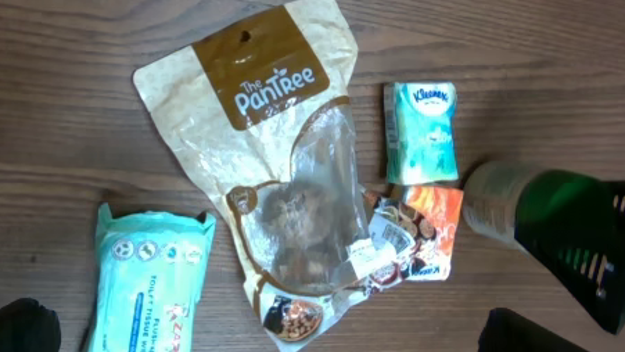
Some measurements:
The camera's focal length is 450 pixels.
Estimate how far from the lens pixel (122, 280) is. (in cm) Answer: around 27.7 cm
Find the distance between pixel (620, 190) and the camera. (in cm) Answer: around 32.3 cm
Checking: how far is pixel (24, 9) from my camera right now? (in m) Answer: around 0.252 m
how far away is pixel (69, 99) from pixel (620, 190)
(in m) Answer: around 0.367 m
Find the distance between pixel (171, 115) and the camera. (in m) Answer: around 0.279 m
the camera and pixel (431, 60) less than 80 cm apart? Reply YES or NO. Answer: YES
